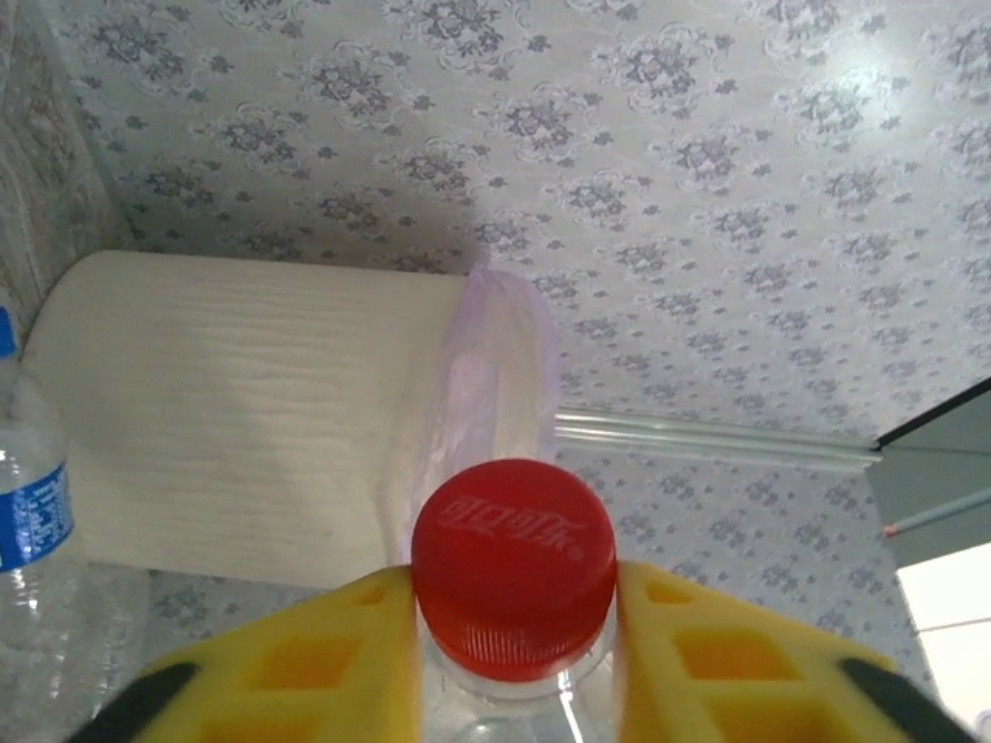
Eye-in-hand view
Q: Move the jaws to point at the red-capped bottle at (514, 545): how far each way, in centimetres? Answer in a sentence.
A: Jog 0.0 cm to the right and 1.3 cm up.
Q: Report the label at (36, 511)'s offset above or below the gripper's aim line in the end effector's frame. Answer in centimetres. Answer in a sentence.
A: The TCP, moving up or down in the gripper's frame to center on the label at (36, 511), needs to go 10.1 cm down.
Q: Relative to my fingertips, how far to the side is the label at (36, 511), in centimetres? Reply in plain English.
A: 21.2 cm to the left to line up with the label at (36, 511).
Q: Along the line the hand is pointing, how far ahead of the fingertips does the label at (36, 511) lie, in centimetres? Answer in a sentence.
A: It's 14.5 cm.
